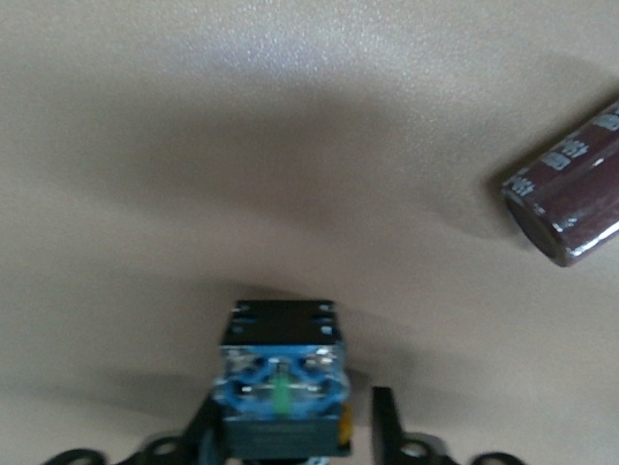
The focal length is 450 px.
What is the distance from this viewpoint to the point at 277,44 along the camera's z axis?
12.3 centimetres

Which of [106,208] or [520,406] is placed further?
[520,406]

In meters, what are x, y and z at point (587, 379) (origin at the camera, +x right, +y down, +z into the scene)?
(0.102, 0.054, 0.155)

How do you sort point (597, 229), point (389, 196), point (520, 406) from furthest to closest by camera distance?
point (520, 406), point (389, 196), point (597, 229)

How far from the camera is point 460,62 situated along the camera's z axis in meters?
0.124

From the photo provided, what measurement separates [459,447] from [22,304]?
160 mm

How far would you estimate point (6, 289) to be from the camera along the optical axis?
0.144m

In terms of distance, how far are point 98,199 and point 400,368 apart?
0.367ft

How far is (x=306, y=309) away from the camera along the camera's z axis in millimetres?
139

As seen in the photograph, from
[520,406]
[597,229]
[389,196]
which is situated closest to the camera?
[597,229]

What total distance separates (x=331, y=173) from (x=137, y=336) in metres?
0.083

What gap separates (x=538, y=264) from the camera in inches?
5.59

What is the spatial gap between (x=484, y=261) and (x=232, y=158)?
0.085 m

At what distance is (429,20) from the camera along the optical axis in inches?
4.77

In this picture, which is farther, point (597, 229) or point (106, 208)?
point (106, 208)

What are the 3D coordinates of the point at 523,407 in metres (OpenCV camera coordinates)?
(0.080, 0.065, 0.158)

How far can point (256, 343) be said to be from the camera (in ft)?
0.402

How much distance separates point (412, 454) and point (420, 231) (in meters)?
0.064

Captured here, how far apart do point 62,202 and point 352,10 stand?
0.100m

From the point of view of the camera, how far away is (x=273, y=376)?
0.402 ft

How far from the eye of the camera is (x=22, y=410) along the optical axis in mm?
157

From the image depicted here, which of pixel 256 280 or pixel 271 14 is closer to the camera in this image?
pixel 271 14

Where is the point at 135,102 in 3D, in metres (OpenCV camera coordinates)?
(-0.048, -0.036, 0.128)
